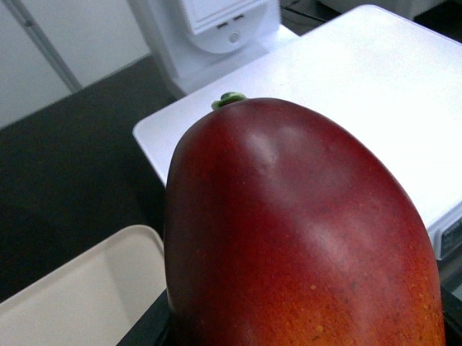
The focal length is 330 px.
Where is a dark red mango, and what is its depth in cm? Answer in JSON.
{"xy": [302, 272], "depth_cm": 6.1}
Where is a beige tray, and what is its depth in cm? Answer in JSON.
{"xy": [62, 324], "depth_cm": 33.9}
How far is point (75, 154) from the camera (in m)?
0.490
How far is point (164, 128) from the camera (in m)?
0.359
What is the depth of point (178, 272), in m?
0.070
